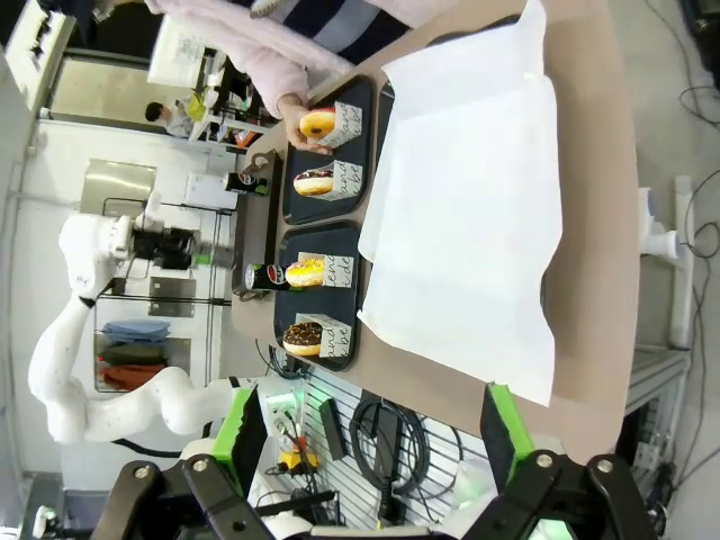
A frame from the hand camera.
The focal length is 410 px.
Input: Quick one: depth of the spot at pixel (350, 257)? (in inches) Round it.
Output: 28 in
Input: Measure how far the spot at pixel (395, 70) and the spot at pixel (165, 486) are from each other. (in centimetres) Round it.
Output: 62 cm
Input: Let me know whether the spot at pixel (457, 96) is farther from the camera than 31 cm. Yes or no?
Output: yes
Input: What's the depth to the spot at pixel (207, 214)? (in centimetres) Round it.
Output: 368 cm
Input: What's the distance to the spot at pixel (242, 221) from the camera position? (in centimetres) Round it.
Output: 123 cm
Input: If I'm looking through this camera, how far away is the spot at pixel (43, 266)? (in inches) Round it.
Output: 114 in
